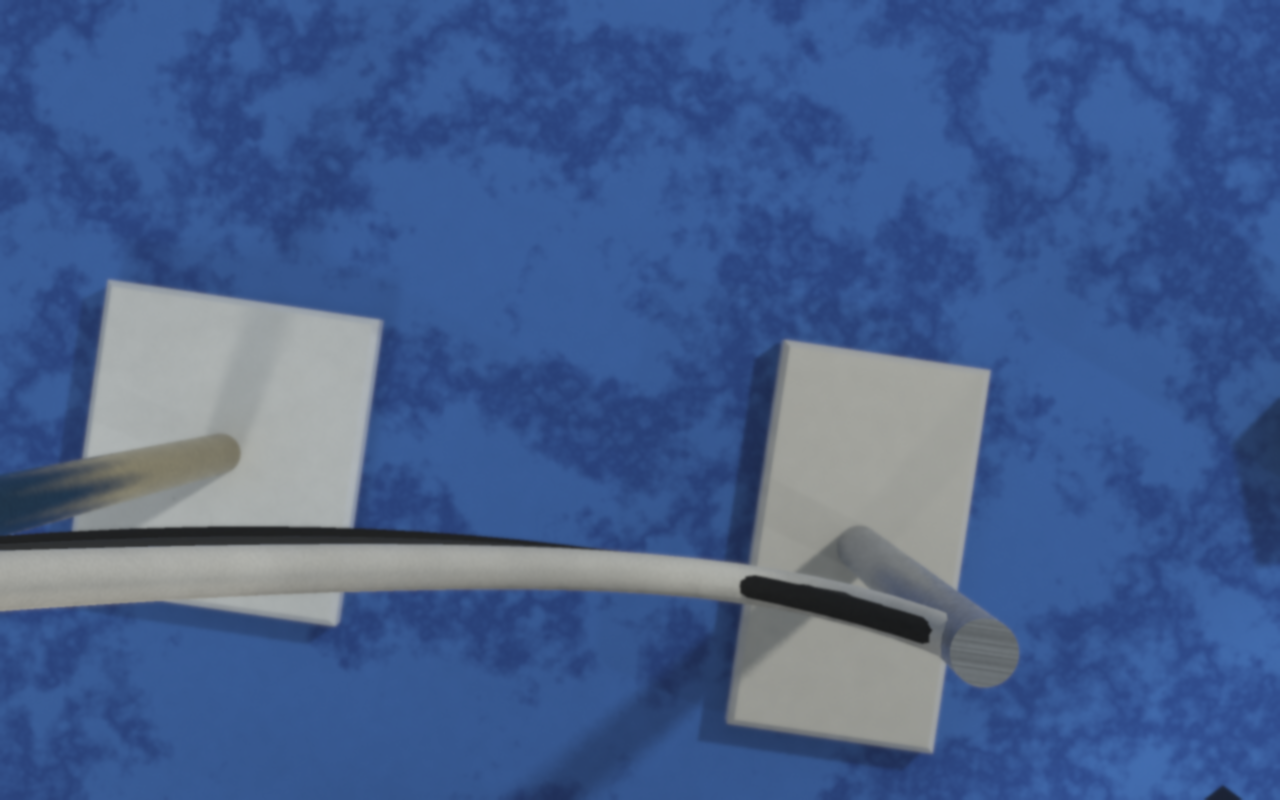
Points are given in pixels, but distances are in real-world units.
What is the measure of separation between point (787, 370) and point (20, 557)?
1.229ft

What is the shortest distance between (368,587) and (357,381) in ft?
0.859

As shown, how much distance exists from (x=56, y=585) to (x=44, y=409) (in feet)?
1.204

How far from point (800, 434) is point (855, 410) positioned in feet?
0.064

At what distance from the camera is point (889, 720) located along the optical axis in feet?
2.243

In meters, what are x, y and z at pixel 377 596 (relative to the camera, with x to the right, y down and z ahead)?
(-0.087, 0.065, 0.697)

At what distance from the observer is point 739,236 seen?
69.5 centimetres

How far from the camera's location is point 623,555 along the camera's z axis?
493 millimetres

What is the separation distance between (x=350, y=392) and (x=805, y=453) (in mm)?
148

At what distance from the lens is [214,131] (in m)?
0.694

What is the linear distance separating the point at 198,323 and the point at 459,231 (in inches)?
3.53

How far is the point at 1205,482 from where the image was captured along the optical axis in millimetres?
698

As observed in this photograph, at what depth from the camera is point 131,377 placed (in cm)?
68.0

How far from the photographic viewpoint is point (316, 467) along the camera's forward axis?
68.1 cm

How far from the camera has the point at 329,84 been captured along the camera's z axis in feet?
2.276

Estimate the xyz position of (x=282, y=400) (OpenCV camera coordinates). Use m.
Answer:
(-0.115, 0.000, 0.681)

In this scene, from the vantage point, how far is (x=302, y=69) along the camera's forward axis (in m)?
0.694

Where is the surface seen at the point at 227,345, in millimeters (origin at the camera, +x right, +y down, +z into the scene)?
(-133, -18, 680)
